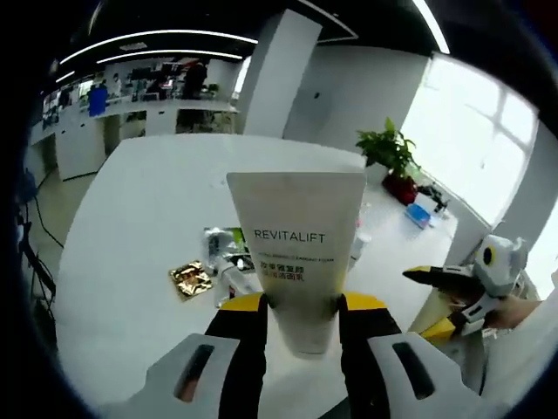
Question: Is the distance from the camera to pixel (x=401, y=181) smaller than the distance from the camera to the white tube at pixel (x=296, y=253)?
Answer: No

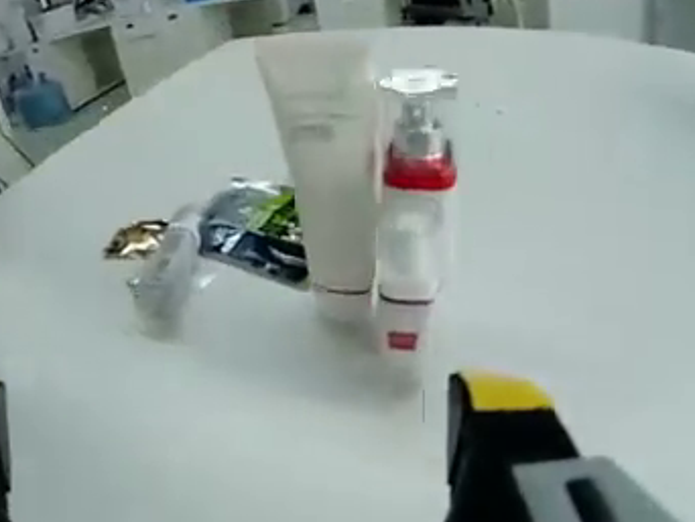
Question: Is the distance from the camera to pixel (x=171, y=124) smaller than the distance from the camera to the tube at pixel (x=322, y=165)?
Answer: No

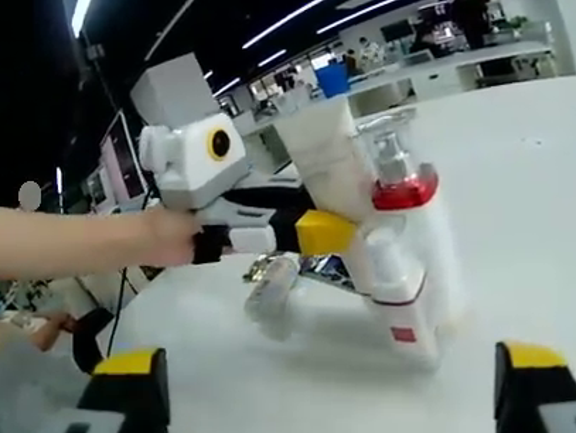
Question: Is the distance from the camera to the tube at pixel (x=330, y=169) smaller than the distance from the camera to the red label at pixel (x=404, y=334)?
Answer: No

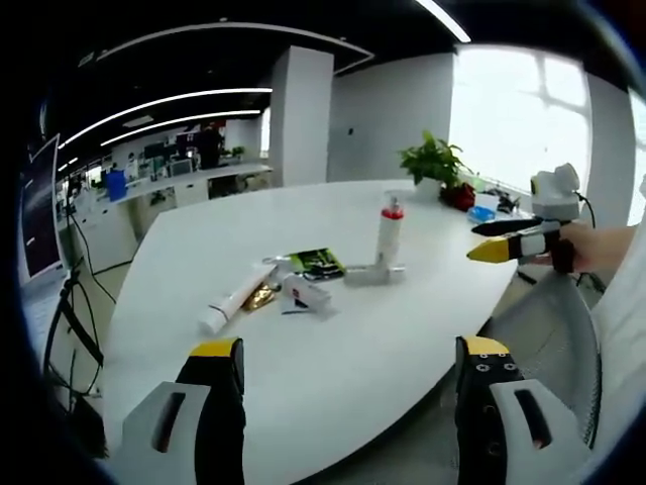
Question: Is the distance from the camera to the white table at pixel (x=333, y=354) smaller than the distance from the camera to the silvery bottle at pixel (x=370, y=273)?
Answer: Yes

